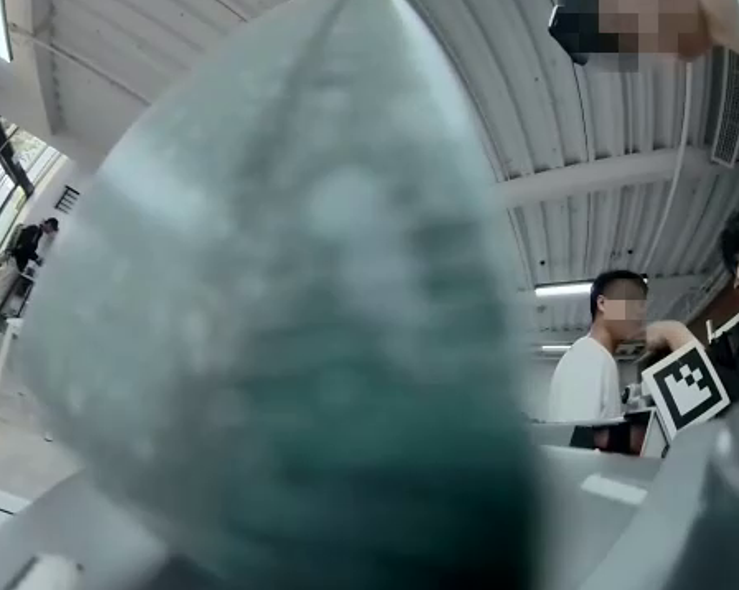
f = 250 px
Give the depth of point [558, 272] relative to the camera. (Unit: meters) 2.83 m
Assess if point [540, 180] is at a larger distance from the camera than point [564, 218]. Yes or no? no
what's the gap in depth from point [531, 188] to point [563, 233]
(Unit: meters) 0.49 m
